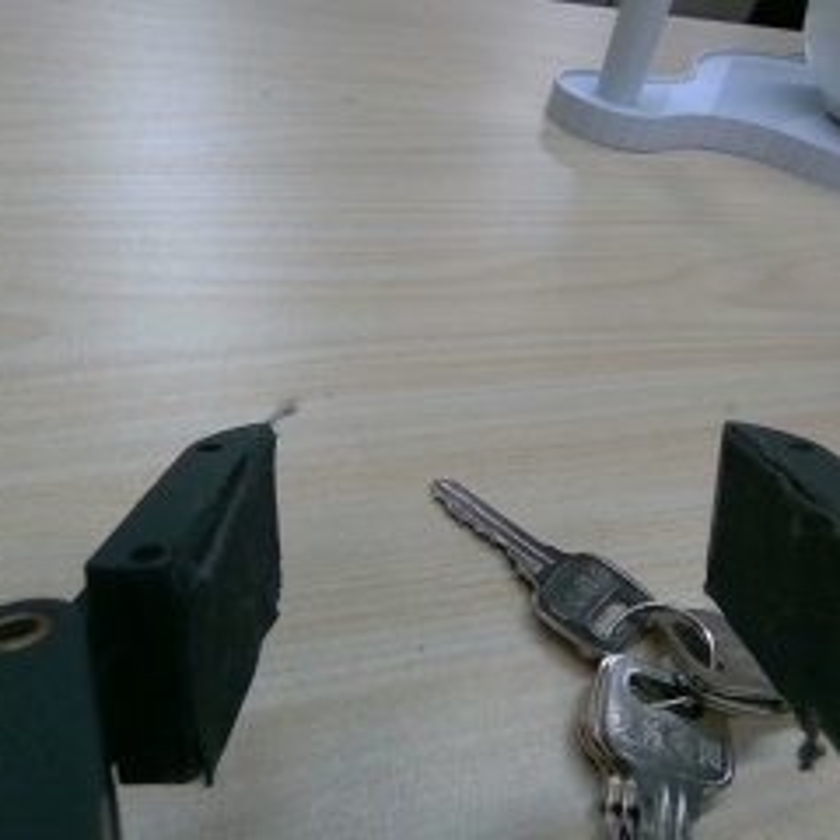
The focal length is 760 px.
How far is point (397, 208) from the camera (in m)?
0.26
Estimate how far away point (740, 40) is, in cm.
55.6
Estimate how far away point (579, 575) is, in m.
0.15
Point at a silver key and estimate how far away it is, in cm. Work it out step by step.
Position in the image: (582, 593)
Edge pixels: (438, 480), (632, 635)
Size in pixels = √((632 - 438)² + (635 - 480)²) = 248 px
Real size ≈ 5.1 cm
Depth = focal length × real size / size in pixels = 760 × 5.1 / 248 = 15.6 cm
